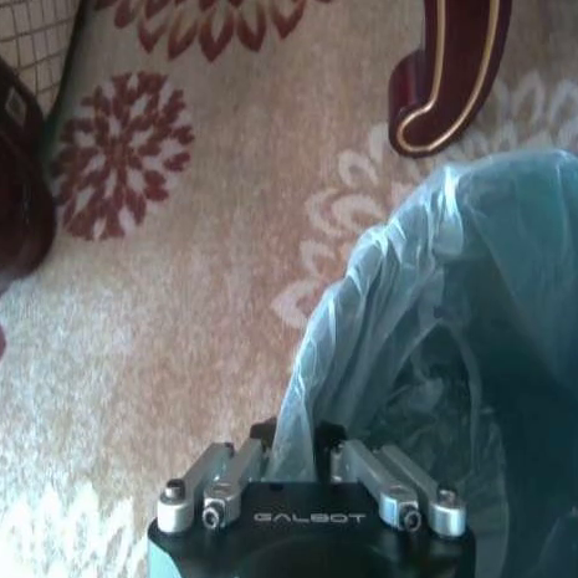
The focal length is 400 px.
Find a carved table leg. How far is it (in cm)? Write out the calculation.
Position in the image: (445, 76)
Opposite edges: (407, 55), (489, 92)
Size in pixels = √((489 - 407)² + (92 - 55)²) = 90 px
Real size ≈ 8.3 cm
Distance = focal length · real size / size in pixels = 400 · 8.3 / 90 = 36.9 cm
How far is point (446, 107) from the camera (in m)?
0.398
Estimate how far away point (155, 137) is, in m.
0.514
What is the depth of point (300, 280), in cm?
41.9
